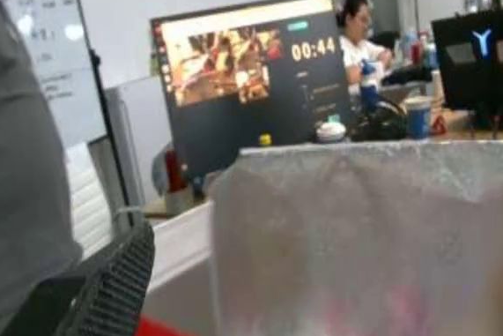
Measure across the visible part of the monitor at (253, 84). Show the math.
Actual size: about 57.8 cm
Opposite edges: (167, 99), (343, 69)
Size in pixels = sqrt((343 - 167)^2 + (99 - 69)^2) = 179 px
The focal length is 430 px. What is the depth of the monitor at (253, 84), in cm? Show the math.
Depth = focal length * actual size / size in pixels = 430 * 57.8 / 179 = 138.8 cm
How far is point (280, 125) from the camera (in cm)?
136.2
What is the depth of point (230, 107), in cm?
129.7
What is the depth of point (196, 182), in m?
1.273
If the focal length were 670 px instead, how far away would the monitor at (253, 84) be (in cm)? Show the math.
Depth = focal length * actual size / size in pixels = 670 * 57.8 / 179 = 216.3 cm
